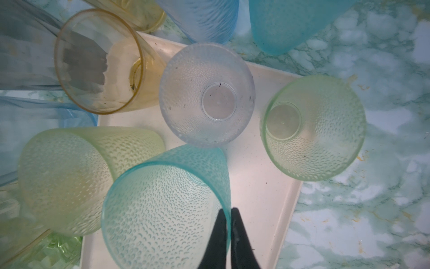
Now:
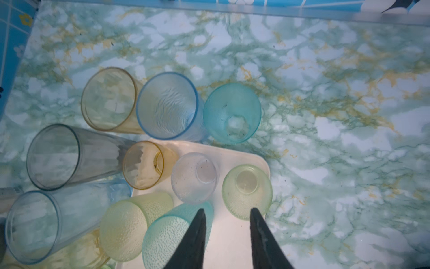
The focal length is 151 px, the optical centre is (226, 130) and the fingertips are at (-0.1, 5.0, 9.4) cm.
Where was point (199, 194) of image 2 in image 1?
[211, 133]
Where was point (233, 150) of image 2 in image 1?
[266, 67]
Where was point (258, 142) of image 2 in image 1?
[309, 59]
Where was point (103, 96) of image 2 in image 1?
out of view
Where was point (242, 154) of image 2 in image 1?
[280, 78]
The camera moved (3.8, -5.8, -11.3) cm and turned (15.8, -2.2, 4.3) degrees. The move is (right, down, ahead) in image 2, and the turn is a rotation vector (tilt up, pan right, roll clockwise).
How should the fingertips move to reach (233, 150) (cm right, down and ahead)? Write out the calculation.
Match in image 1: (266, 67)
Lens distortion: small, but non-square pixels can throw off triangulation
Estimated depth ≈ 29.7 cm
Right of the camera ≈ 1.4 cm
Down from the camera ≈ 3.7 cm
Offset = (right, down, depth) − fingertips = (1.4, 3.7, 29.7) − (-0.1, 5.0, 9.4) = (1.5, -1.3, 20.3) cm
Between the fingers? no
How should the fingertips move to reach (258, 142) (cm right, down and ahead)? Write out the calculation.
Match in image 1: (309, 59)
Lens distortion: small
With the camera's turn undone = (309, 59) rotated by (-15.8, 2.2, -4.3) degrees = (305, 99)
Shift in x = 305 − 258 = 47 px
Pixels from centre = 305 − 226 = 79 px
Depth = (focal length × move right − pixels from centre × move ahead) ÷ shift = (151 × 3.8 − 79 × (-11.3)) ÷ 47 = (573.8 − (-892.7)) ÷ 47 = 1466.5 ÷ 47 = 31.2 cm
Right of the camera ≈ 6.5 cm
Down from the camera ≈ 2.3 cm
Offset = (right, down, depth) − fingertips = (6.5, 2.3, 31.2) − (-0.1, 5.0, 9.4) = (6.6, -2.7, 21.8) cm
Between the fingers? no
